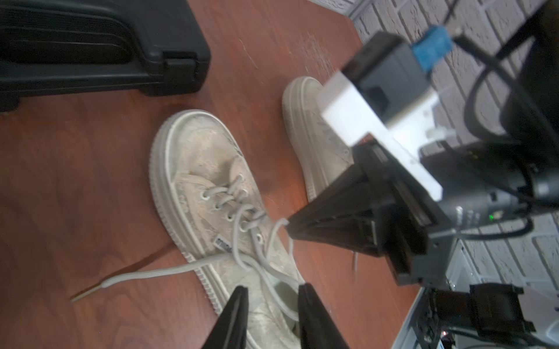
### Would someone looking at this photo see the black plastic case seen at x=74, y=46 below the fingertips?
No

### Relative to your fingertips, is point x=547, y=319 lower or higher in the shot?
Lower

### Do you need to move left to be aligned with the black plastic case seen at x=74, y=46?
Yes

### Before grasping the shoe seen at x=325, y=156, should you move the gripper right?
Yes

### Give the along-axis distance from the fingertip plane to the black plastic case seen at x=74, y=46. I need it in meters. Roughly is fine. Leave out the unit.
0.14

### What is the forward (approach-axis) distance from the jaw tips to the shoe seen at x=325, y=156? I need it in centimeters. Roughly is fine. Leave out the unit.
21

